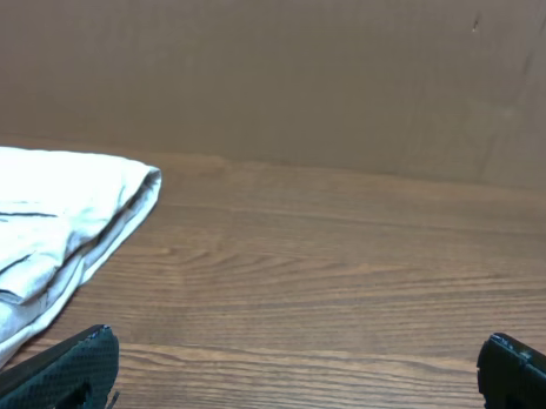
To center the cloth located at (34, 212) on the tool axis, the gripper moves 23.9 centimeters to the left and 7.6 centimeters down.
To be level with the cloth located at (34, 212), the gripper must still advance 23.3 centimeters.
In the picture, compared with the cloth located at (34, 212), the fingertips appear lower.
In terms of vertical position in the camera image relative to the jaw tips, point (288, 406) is further down.
